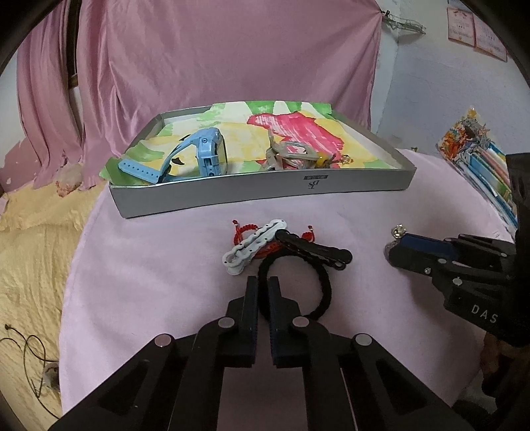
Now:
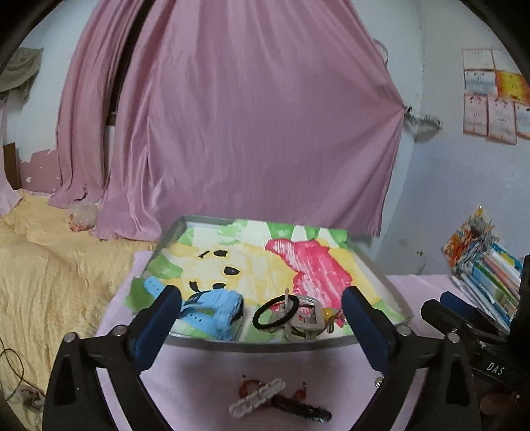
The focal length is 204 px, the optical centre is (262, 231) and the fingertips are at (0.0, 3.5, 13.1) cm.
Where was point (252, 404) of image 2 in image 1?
[249, 250]
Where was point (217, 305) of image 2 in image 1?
[197, 137]
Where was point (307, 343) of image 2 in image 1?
[304, 173]
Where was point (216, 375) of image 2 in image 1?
[204, 229]
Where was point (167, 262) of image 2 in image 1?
[147, 150]
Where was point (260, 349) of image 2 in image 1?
[253, 185]
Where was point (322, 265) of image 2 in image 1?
[310, 131]
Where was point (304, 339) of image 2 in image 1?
[298, 171]
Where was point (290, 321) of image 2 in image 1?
[279, 155]
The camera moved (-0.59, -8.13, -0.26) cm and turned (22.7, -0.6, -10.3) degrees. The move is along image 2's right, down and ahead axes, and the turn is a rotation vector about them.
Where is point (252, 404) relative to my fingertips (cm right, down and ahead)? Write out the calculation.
In image 1: (249, 250)
Lens distortion: too large to triangulate
Depth by eye ≈ 12.5 cm
Right of the camera ≈ -0.8 cm
Down from the camera ≈ 14.6 cm
From the fingertips = (right, down, depth) - fingertips = (-0.8, 14.6, 12.5) - (0.0, 3.5, 13.1) = (-0.8, 11.1, -0.6) cm
Would the fingertips close on that exact spot? no
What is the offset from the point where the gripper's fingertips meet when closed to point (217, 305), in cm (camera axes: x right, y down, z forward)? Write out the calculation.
In image 1: (197, 137)
Lens distortion: too large to triangulate
Depth by eye ≈ 16.4 cm
Right of the camera ≈ -3.9 cm
Down from the camera ≈ 6.3 cm
From the fingertips = (right, down, depth) - fingertips = (-3.9, 6.3, 16.4) - (0.0, 3.5, 13.1) = (-3.9, 2.8, 3.3) cm
Would the fingertips close on that exact spot? no
